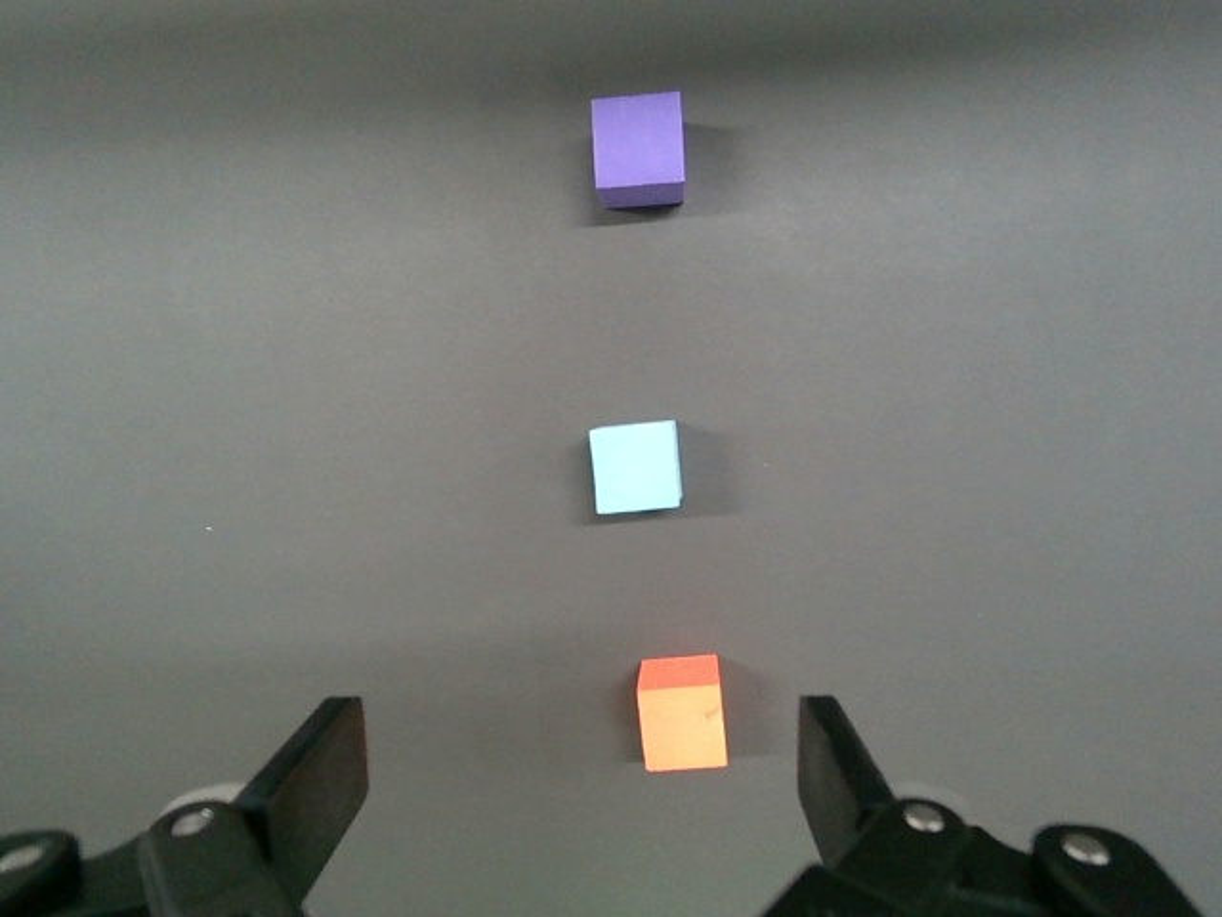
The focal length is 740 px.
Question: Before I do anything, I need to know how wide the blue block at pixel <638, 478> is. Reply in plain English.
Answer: 6.0 centimetres, roughly.

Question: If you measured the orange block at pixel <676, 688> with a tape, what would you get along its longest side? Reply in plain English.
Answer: That's around 8.4 centimetres.

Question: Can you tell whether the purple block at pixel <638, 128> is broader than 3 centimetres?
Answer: yes

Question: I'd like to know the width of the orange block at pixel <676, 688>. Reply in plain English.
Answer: I'd estimate 5.9 centimetres.

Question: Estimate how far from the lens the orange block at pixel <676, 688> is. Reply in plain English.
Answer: Around 54.2 centimetres.

